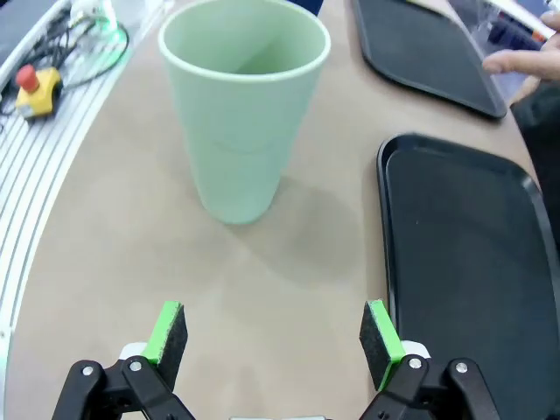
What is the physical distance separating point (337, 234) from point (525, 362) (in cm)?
24.8

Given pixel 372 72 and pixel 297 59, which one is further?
pixel 372 72

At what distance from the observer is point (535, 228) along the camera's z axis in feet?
1.015

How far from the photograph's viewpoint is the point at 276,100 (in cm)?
13.7

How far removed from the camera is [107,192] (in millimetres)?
263

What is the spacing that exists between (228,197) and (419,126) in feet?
0.875

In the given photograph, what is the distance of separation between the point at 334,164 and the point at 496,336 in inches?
9.46

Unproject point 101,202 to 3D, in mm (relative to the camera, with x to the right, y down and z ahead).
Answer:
(-166, -13, 258)

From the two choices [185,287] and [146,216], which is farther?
[146,216]

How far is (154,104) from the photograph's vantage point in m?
0.316

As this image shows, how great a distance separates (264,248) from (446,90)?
1.198 ft

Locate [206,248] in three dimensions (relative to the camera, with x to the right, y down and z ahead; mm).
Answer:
(-61, 26, 253)

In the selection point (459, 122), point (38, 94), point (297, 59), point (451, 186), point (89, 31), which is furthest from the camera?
point (89, 31)

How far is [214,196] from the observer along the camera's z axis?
23.0 cm

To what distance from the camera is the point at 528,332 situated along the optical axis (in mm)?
245

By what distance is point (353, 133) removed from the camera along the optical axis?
332mm

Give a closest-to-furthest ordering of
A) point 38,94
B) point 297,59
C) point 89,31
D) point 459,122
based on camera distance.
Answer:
point 297,59 → point 459,122 → point 38,94 → point 89,31

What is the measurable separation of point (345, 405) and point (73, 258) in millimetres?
254

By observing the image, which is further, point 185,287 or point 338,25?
point 338,25

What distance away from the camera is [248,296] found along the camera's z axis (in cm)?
24.0

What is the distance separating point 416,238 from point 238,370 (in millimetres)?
195

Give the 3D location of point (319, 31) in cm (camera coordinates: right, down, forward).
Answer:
(2.1, -10.1, 15.0)

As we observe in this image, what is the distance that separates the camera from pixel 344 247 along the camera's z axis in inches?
10.62
